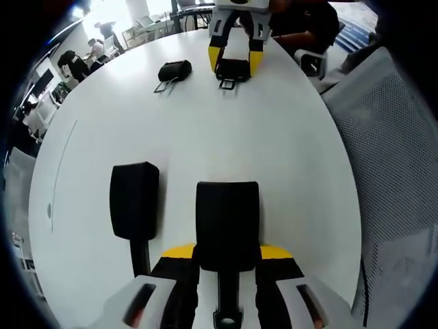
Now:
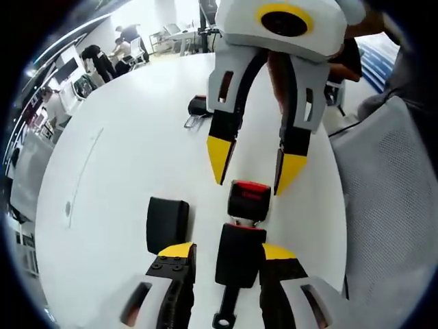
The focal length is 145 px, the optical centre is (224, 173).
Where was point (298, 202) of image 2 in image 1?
[296, 154]
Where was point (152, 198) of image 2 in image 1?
[115, 167]
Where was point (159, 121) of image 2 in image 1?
[130, 95]
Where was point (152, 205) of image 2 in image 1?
[115, 175]
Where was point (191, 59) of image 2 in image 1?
[164, 40]
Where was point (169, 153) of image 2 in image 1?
[138, 121]
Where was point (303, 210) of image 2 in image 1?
[304, 164]
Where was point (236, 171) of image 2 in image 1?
[214, 124]
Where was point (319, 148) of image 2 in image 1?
[309, 100]
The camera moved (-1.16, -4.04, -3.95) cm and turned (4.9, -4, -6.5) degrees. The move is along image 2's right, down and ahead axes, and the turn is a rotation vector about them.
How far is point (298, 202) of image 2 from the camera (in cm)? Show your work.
Match in image 1: (296, 154)
Lens distortion: too large to triangulate
Depth ≈ 18.5 cm
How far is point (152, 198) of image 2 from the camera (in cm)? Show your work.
Match in image 1: (115, 167)
Lens distortion: too large to triangulate
Depth ≈ 16.6 cm
